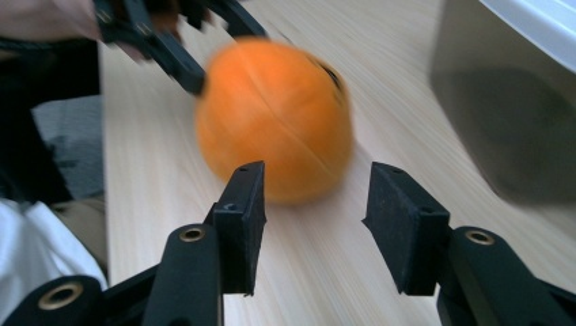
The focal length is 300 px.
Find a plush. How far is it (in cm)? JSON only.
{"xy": [272, 112], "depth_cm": 15.6}
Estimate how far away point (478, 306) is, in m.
0.05
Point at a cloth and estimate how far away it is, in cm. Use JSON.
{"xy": [45, 254], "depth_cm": 29.9}
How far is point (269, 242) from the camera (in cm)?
22.7
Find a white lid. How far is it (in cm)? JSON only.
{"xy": [542, 18], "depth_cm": 15.7}
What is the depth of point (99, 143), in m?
1.31
